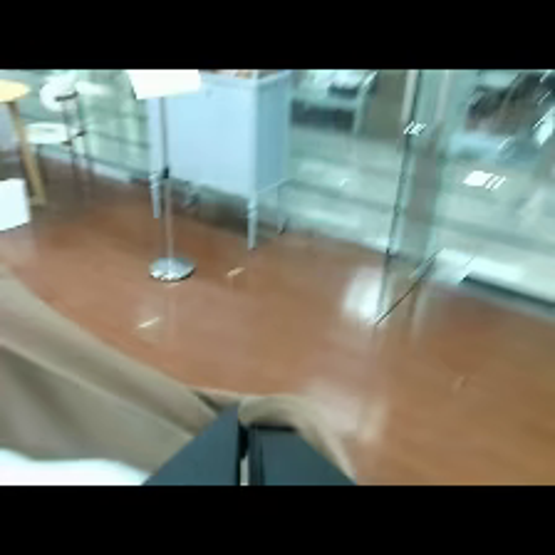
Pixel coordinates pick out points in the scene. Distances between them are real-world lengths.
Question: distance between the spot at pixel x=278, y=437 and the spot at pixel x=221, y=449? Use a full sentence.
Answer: A string stretched from the spot at pixel x=278, y=437 to the spot at pixel x=221, y=449 would measure 1.9 cm.

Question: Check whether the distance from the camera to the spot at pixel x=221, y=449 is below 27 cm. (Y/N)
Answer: Y

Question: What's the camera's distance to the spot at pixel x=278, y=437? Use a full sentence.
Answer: The spot at pixel x=278, y=437 is at a depth of 16.3 cm.

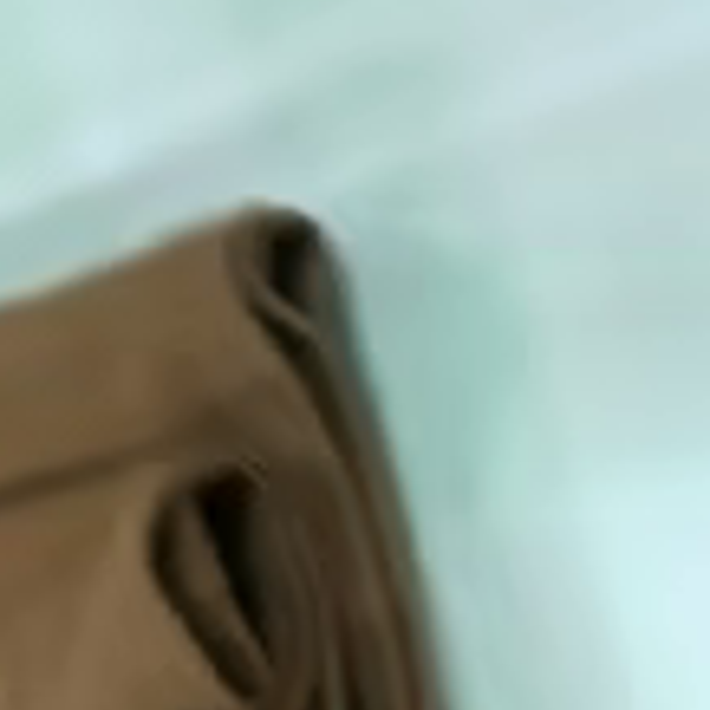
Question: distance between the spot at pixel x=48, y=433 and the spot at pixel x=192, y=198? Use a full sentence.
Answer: A string stretched from the spot at pixel x=48, y=433 to the spot at pixel x=192, y=198 would measure 5.4 cm.

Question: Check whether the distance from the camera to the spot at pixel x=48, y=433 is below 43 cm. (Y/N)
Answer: Y

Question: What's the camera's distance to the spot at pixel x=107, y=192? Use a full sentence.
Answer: The spot at pixel x=107, y=192 is at a depth of 26.2 cm.

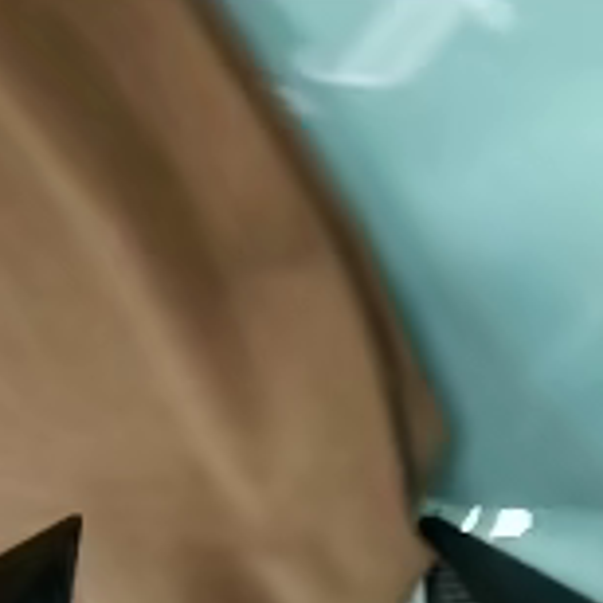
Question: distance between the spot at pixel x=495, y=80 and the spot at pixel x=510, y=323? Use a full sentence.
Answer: A string stretched from the spot at pixel x=495, y=80 to the spot at pixel x=510, y=323 would measure 4.0 cm.

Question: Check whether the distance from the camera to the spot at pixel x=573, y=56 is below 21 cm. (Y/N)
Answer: Y

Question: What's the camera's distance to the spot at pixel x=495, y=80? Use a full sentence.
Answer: The spot at pixel x=495, y=80 is at a depth of 12.8 cm.

